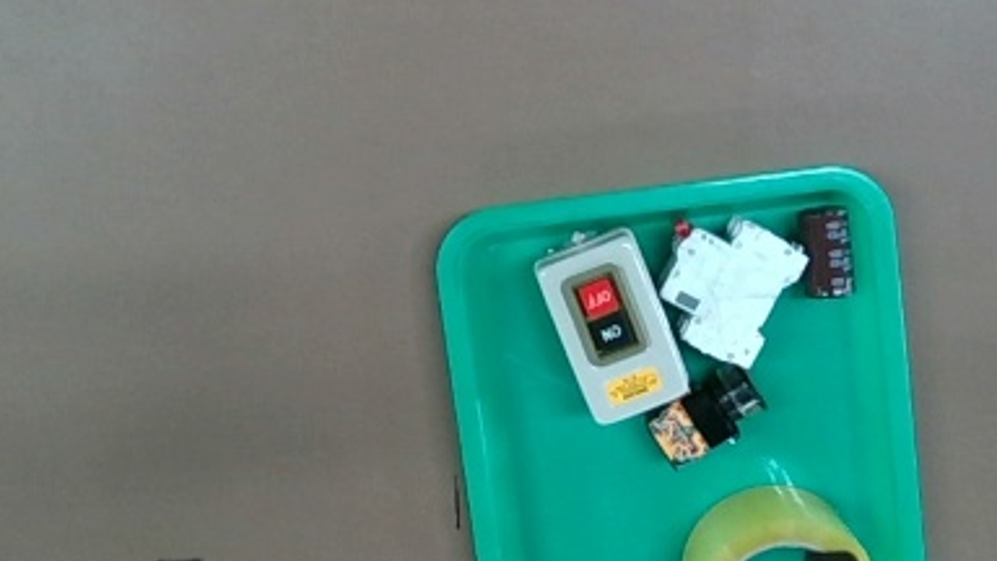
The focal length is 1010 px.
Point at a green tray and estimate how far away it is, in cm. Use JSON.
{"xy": [580, 515], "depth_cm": 61.6}
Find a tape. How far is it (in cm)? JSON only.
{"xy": [759, 520], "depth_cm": 58.4}
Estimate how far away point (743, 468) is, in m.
0.62
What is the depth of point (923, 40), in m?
0.59
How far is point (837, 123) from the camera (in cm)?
59.4
